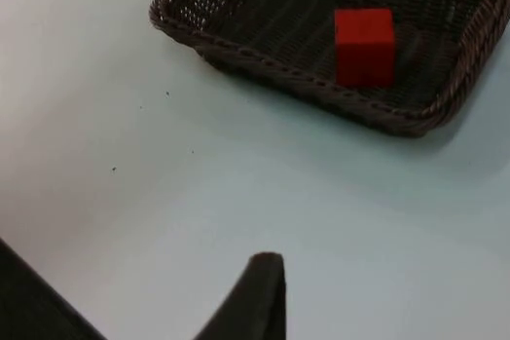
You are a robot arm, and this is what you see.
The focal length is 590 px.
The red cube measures 48 mm across.
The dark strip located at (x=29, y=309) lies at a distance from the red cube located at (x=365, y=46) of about 317 mm.
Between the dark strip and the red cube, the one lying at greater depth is the red cube.
